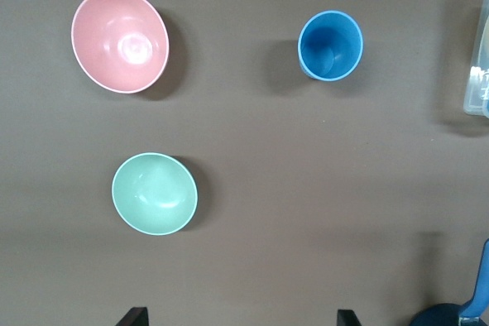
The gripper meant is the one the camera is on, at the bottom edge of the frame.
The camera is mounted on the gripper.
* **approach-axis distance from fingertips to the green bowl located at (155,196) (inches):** 13
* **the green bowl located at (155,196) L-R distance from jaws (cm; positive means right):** -16
